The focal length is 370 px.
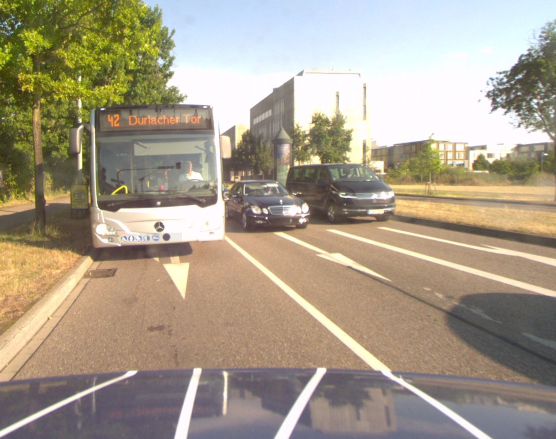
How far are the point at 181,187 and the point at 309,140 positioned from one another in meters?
45.8

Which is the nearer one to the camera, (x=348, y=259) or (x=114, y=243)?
(x=114, y=243)

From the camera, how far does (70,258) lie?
6485 mm

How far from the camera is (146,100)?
634 inches

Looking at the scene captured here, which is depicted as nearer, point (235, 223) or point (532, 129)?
point (235, 223)

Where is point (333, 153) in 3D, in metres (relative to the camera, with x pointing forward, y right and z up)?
(48.74, 6.32, 8.44)

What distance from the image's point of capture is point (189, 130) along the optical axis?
6639mm

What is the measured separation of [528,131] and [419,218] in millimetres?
19838

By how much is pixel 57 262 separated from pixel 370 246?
256 inches

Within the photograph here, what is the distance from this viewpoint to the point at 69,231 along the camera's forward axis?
32.1ft

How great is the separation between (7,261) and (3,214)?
9.37 metres

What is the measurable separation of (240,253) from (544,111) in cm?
2763

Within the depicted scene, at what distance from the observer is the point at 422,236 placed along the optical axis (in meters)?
10.2

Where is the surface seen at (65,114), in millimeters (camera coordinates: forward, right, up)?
(13581, -8988, 4373)

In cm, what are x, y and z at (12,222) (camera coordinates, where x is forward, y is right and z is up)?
(1118, -929, -17)

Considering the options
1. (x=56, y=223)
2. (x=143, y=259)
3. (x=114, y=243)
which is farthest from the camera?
(x=56, y=223)

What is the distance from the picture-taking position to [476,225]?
10.7 meters

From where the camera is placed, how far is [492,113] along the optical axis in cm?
2709

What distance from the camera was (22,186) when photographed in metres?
17.9

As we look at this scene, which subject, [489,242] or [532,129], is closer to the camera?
[489,242]

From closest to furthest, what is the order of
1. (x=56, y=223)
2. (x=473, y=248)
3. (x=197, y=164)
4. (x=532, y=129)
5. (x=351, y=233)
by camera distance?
(x=197, y=164) < (x=473, y=248) < (x=351, y=233) < (x=56, y=223) < (x=532, y=129)

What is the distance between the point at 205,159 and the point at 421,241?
5291mm

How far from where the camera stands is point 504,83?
2708 cm
